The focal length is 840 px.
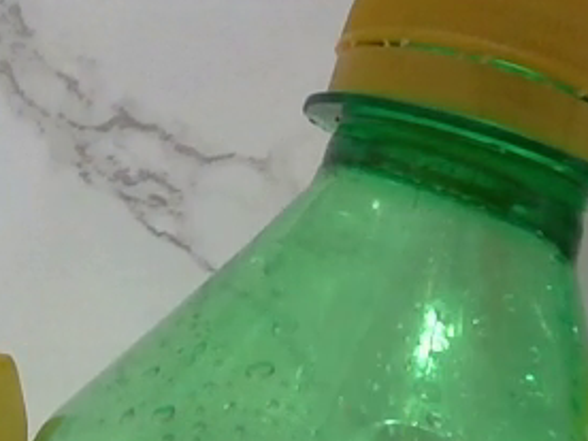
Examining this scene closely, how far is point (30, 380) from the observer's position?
134 millimetres

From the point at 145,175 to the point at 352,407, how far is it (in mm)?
81

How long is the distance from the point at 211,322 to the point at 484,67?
0.034 meters

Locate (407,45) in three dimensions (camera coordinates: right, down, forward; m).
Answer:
(0.011, -0.017, 0.079)

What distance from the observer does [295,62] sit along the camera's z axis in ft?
0.473

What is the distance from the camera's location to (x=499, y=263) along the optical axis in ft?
0.246

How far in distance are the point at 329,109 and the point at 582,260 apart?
0.083 meters

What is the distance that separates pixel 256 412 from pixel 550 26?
0.044m

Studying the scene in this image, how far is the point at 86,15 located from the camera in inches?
5.48

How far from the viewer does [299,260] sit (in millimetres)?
75

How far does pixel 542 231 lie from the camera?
7.8cm

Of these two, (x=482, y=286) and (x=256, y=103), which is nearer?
(x=482, y=286)

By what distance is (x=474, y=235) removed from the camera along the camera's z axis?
0.247 feet

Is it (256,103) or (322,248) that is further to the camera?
(256,103)

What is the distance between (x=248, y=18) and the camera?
143 mm

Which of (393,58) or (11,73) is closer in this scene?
(393,58)

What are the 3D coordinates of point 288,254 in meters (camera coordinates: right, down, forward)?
(0.000, 0.003, 0.076)

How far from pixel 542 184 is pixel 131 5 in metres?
0.088

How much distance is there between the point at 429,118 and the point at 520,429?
2.9cm

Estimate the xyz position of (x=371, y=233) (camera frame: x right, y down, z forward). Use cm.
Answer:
(0.7, 0.1, 7.5)

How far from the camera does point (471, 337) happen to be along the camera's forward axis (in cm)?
7.1
